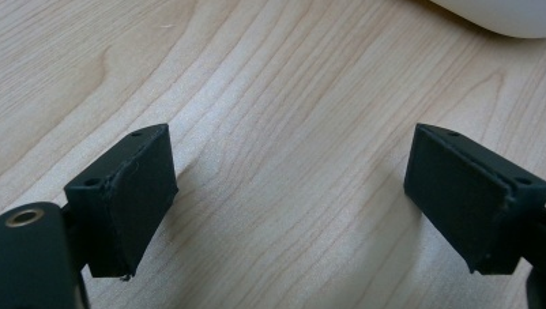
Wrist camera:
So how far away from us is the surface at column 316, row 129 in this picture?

Roughly 5.6 inches

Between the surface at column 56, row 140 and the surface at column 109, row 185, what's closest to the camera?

The surface at column 109, row 185

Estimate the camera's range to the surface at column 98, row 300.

Roughly 4.2 inches

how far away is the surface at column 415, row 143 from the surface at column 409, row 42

Roughly 3.4 inches

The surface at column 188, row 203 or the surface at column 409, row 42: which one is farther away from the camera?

The surface at column 409, row 42

